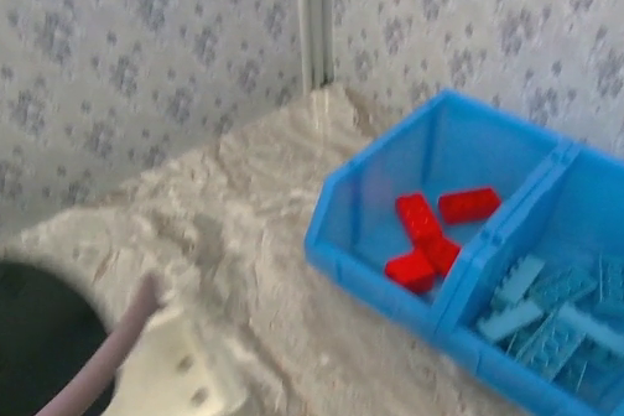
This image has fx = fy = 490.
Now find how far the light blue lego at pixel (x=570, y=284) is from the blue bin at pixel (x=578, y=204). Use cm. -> 8.7
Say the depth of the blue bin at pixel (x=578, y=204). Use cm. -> 49.7
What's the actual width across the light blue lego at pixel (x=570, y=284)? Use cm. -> 3.2
